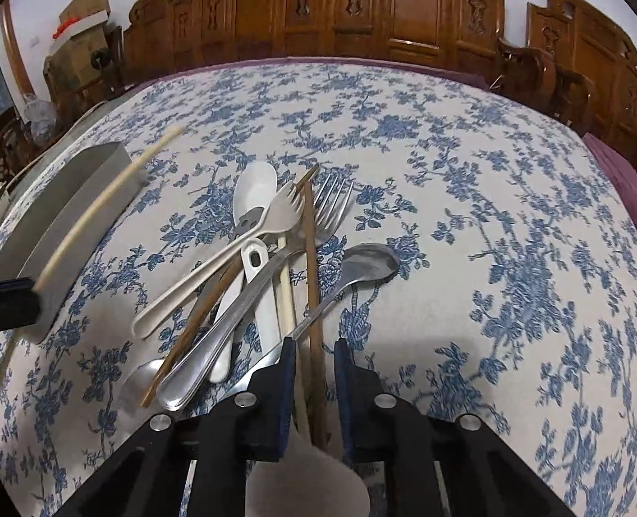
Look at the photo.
Q1. Estimate the camera's range to the surface at (424, 187). Answer in a sentence.
A1. That's 207 millimetres.

Q2. which one is more distant the surface at (203, 111) or the surface at (341, 169)
Answer in a sentence.
A2. That's the surface at (203, 111).

Q3. What's the camera depth reading for the surface at (387, 138)? Answer in a sentence.
A3. Its depth is about 256 millimetres.

Q4. Is the surface at (425, 66) nearer the camera than the surface at (158, 74), or is it the reverse? Answer in a sentence.
A4. The surface at (425, 66) is nearer.

Q5. In three-dimensional space, how far apart are the surface at (341, 169) and the surface at (203, 111)? Tell me briefly.
A5. Estimated: 269 millimetres.

Q6. Is the surface at (90, 336) less than 300 millimetres from the camera? Reply YES or NO.
A6. YES

